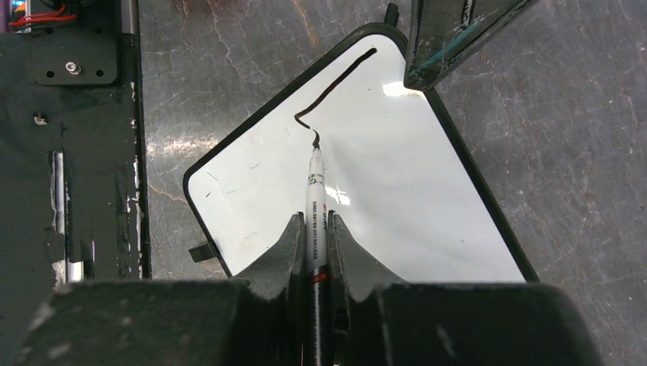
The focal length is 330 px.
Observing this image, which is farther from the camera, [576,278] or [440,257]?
[576,278]

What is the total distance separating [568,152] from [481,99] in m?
0.11

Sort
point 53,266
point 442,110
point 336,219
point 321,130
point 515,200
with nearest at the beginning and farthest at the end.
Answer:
point 336,219
point 442,110
point 321,130
point 53,266
point 515,200

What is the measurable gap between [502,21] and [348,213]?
0.416ft

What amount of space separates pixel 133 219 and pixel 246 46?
0.634ft

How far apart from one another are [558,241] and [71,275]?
471mm

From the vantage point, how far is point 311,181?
0.16 m

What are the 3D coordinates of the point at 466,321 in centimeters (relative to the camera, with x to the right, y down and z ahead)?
(1.4, 1.4, 3.3)

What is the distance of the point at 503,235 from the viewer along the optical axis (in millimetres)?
167

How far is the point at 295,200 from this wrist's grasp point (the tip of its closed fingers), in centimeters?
7.9

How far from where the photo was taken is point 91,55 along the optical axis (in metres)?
0.29

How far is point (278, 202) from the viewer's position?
0.23 m

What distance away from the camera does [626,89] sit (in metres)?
0.37

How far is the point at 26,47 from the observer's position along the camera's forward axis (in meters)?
0.29

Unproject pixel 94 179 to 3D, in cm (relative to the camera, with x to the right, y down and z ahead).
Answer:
(-20.3, -0.4, 29.3)

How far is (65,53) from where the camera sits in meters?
0.29

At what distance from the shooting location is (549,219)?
346 millimetres

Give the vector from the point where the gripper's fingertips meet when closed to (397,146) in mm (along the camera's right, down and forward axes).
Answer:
(44, -38, 33)

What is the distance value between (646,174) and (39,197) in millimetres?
613

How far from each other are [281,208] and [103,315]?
201mm

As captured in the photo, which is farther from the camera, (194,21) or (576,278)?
(576,278)

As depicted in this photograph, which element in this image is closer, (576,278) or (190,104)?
(190,104)

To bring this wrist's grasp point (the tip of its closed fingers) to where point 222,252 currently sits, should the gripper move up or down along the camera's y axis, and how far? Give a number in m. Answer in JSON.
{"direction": "down", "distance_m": 0.039}

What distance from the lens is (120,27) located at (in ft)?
1.00

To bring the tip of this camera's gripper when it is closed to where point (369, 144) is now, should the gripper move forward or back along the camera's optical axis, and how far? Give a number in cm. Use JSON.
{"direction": "forward", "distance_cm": 4.1}

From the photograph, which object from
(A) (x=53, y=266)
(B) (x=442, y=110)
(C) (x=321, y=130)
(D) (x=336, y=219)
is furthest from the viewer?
(A) (x=53, y=266)

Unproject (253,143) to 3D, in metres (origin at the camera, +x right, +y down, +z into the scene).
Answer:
(-0.047, -0.028, 0.230)
